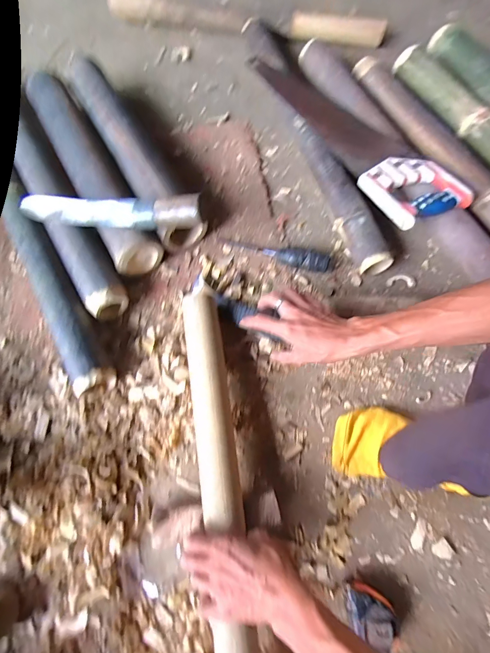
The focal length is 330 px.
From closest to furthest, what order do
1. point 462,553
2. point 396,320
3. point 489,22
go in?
point 396,320
point 462,553
point 489,22

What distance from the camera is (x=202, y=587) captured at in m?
0.36

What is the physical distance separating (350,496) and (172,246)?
46.1cm

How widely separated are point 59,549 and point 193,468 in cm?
18.2

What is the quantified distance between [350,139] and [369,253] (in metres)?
0.23

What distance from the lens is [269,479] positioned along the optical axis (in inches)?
18.44

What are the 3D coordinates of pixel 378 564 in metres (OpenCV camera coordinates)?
(0.174, 0.309, 0.435)

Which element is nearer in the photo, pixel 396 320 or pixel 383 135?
pixel 396 320

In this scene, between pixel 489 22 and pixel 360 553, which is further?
pixel 489 22

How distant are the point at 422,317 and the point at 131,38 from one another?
0.90 m

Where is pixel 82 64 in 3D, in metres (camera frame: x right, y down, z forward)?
(-0.313, -0.506, 0.644)

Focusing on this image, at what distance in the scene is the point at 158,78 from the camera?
2.389 feet

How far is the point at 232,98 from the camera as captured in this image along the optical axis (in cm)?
72.8

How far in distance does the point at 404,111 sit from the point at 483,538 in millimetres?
711

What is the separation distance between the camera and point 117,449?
46.7 cm

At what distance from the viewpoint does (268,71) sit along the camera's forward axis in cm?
66.5

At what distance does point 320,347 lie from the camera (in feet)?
1.36

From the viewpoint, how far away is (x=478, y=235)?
525mm

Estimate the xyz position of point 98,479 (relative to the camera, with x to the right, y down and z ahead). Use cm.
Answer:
(-19.3, 20.2, 43.8)

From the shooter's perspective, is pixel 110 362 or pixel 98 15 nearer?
pixel 110 362

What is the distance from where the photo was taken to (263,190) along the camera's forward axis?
0.63 metres

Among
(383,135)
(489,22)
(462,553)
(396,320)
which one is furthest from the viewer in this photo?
(489,22)

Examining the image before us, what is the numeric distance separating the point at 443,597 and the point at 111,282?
0.61 meters
